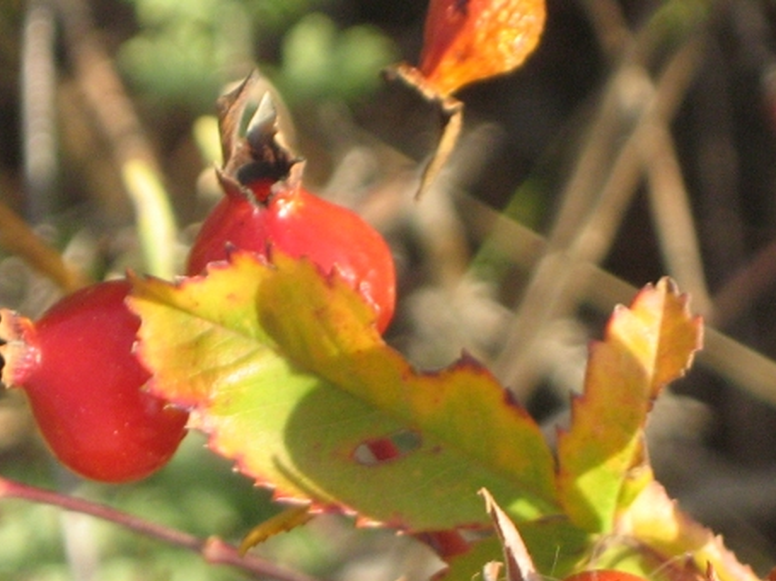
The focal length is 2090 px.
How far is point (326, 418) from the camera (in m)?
0.117
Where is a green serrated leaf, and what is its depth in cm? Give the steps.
Location: (335, 401)
Edge pixels: (130, 299), (556, 510)
Apparent size = sqrt((556 - 130)**2 + (510 - 299)**2) = 475 px
Actual size ~ 2.6 cm
Distance from the camera = focal length * actual size / apparent size = 2090 * 2.6 / 475 = 11.4 cm
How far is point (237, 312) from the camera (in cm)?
11.3
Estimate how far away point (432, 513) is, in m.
0.118
